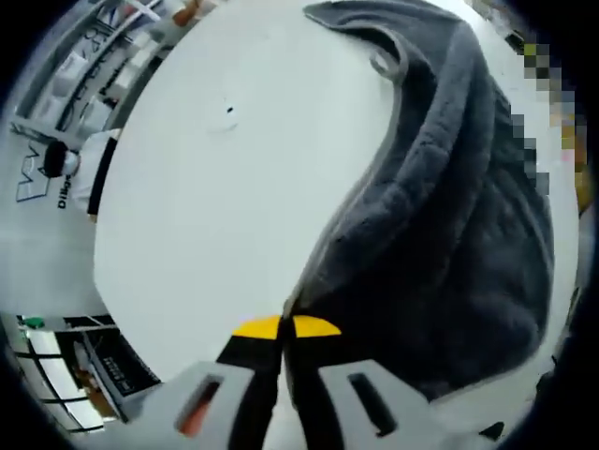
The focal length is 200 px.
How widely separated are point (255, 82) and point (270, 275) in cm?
25.7

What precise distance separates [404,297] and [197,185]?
10.78 inches

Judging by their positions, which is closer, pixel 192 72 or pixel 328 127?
pixel 328 127

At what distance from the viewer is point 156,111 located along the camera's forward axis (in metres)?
0.285

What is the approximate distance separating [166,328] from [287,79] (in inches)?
16.47

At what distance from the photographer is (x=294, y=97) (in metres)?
0.206

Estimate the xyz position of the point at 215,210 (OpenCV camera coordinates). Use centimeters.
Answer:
(-9.6, -1.9, 22.2)

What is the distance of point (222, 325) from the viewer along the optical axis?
0.217 m

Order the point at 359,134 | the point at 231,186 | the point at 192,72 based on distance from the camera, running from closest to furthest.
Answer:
the point at 359,134, the point at 231,186, the point at 192,72

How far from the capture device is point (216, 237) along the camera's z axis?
0.724 feet

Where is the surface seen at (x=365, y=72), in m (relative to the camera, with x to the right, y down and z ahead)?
(0.093, -0.207, 0.194)

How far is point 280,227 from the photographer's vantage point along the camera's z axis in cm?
19.9

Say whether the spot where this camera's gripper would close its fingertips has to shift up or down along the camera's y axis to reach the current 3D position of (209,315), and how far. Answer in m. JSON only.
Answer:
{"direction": "down", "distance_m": 0.065}

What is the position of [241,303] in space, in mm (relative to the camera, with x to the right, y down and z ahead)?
(-64, 89, 212)

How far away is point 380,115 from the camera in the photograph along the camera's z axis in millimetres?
186

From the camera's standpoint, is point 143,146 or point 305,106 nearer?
point 305,106

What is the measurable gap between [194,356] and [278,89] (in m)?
0.402

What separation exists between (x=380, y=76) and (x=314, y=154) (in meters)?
0.153

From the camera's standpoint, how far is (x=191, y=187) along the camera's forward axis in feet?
0.778

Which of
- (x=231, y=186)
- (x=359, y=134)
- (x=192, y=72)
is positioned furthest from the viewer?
(x=192, y=72)

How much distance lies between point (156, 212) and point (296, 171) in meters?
0.229

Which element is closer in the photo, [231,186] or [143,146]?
[231,186]

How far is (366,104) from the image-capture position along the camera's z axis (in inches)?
7.49

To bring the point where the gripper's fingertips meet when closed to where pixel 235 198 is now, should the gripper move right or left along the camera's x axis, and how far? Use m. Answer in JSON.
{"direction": "left", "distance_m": 0.066}

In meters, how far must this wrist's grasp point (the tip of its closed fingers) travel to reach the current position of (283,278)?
0.076

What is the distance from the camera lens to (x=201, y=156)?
0.774 feet

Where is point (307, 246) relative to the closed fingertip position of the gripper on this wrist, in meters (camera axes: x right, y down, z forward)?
(0.013, -0.032, 0.069)
